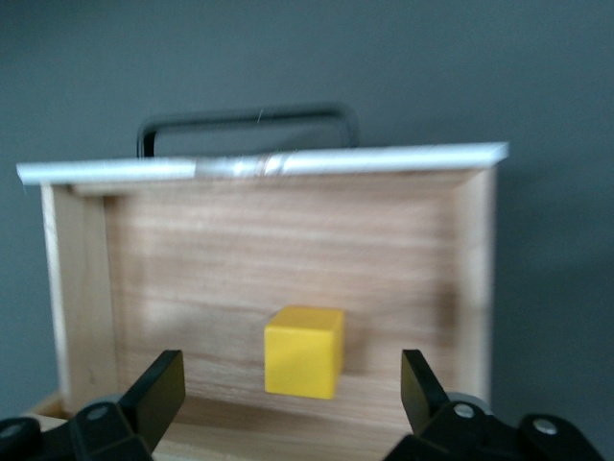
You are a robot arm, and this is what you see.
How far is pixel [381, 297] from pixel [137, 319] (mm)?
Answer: roughly 220 mm
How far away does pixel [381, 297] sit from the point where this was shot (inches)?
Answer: roughly 11.4 in
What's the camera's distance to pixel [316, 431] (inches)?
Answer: roughly 12.7 in
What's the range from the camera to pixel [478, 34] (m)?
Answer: roughly 0.328 m
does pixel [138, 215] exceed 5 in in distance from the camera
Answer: yes
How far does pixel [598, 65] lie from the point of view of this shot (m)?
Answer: roughly 0.314 m
